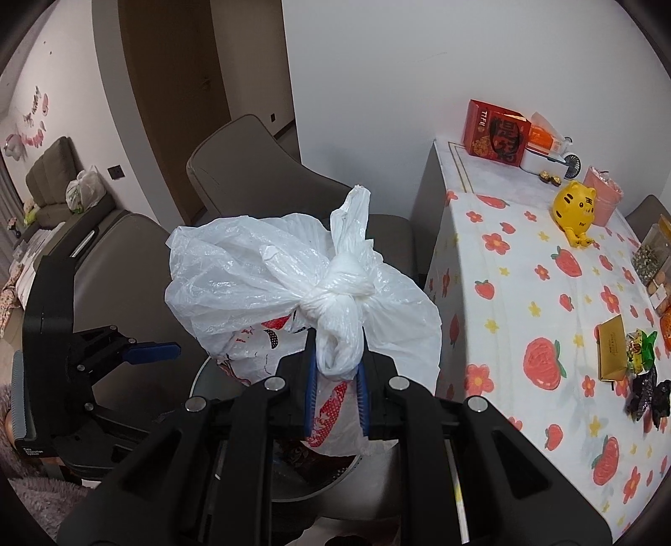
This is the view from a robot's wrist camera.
- What distance is the red box at pixel (495, 134) from the camera at?
(a) 29.6 cm
(b) 55.6 cm
- (b) 55.6 cm
- please estimate depth for pixel (481, 455)
(a) 4.4 cm
(b) 2.2 cm
- (a) 4.4 cm
- Could you work out the distance between the red box at pixel (495, 134) and pixel (481, 455)?
(a) 140.2 cm
(b) 440.7 cm
(c) 248.6 cm
(d) 79.1 cm
- (d) 79.1 cm
- Depth estimate for pixel (309, 92), please.
(a) 69.2 cm
(b) 32.4 cm
- (a) 69.2 cm
- how far apart pixel (309, 92) and pixel (219, 282)
(a) 140.3 cm
(b) 415.8 cm
(c) 81.5 cm
(d) 241.6 cm
- (c) 81.5 cm
